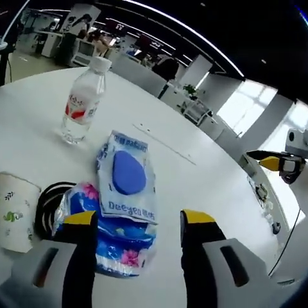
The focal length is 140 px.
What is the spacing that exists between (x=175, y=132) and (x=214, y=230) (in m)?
0.58

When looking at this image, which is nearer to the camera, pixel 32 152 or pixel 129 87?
pixel 32 152

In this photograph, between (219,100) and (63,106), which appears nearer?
(63,106)

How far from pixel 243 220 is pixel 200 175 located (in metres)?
0.34

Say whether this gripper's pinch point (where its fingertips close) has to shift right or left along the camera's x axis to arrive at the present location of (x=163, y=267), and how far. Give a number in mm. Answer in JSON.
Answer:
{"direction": "right", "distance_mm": 40}

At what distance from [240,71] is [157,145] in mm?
4578

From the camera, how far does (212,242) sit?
58 mm

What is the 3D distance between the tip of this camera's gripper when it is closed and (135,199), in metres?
0.11

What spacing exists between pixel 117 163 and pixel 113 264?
0.18 metres

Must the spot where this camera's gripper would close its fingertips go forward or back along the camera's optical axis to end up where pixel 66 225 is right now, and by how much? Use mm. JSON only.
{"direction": "back", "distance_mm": 52}

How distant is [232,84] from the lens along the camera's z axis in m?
3.84

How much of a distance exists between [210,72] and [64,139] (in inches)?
269.60

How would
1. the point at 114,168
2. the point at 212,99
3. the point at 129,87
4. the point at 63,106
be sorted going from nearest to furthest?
the point at 114,168, the point at 63,106, the point at 129,87, the point at 212,99

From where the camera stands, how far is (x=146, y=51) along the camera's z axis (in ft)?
8.27

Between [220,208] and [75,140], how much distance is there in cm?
48.5

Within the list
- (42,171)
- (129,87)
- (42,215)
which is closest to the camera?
(42,215)

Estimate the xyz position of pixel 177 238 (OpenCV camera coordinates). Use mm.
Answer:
(52, 170, 235)

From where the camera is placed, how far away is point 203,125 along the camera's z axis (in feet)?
10.49

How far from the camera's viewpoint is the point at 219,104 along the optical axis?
4.12 meters

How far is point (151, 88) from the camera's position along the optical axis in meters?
1.00

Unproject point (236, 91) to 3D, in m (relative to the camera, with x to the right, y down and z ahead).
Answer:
(2.791, -2.009, 3.502)

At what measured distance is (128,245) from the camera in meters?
0.14

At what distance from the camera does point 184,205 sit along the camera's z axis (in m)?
0.32

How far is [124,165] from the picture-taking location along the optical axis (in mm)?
265

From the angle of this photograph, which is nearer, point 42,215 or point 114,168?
point 42,215

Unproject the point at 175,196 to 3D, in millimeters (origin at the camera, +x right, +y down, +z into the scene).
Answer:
(53, 103, 321)

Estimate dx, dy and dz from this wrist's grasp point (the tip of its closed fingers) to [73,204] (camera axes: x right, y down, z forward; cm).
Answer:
(-7.1, 0.7, -0.1)
